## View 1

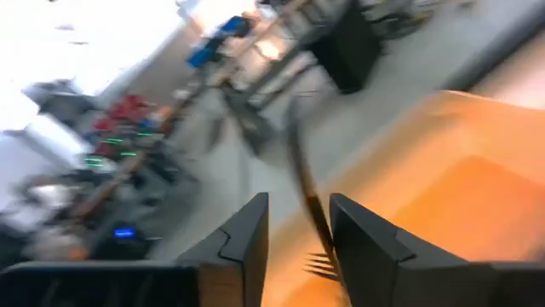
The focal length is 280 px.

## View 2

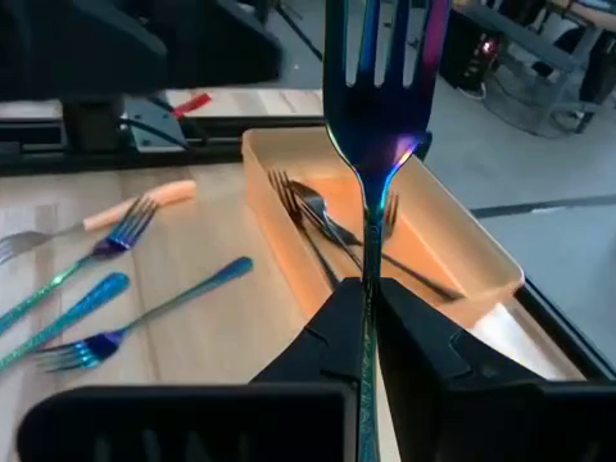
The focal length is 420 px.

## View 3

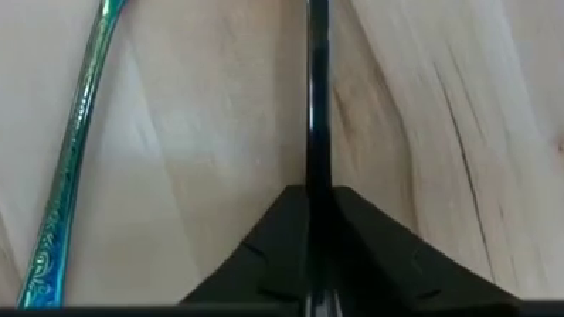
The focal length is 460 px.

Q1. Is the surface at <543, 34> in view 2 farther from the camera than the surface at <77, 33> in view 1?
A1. Nope.

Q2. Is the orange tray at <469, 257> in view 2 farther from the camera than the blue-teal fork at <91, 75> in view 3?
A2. Yep.

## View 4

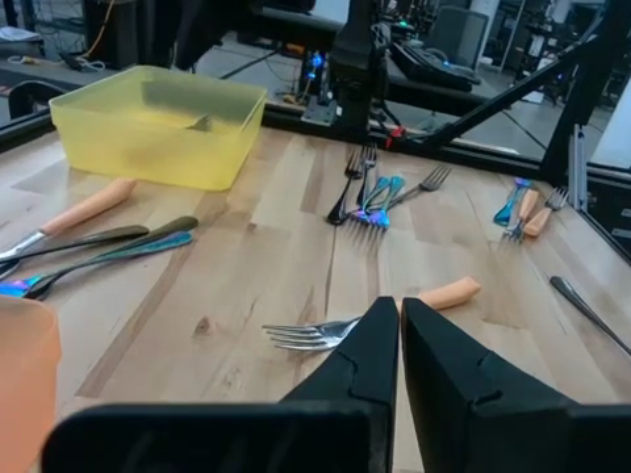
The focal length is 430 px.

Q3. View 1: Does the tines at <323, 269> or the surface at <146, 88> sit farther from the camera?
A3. The surface at <146, 88>.

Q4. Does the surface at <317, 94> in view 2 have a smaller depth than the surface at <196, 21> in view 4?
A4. Nope.

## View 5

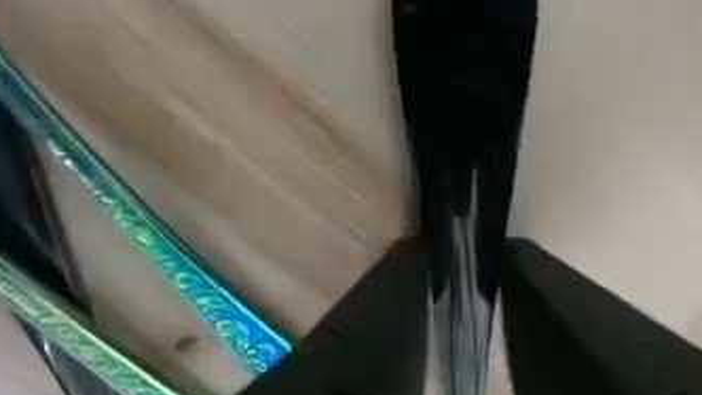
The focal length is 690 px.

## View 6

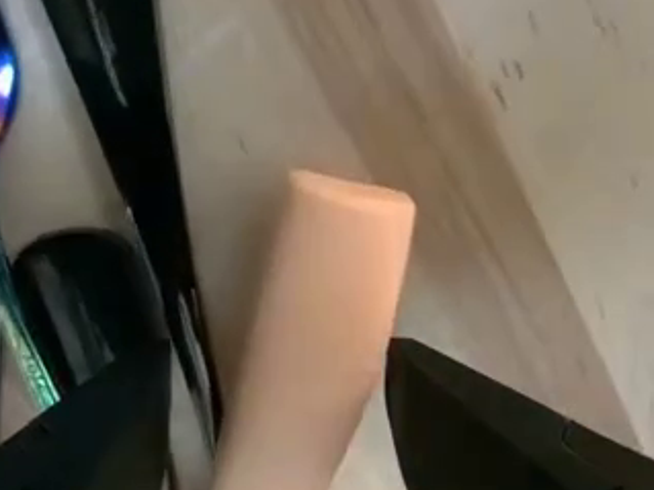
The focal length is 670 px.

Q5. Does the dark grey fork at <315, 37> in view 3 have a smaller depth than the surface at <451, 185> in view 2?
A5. Yep.

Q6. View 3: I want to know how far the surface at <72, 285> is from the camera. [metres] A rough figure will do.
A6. 0.1 m.

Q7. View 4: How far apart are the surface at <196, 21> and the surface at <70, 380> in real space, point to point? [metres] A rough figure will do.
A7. 0.3 m.

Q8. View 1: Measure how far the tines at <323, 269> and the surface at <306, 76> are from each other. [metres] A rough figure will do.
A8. 3.2 m.

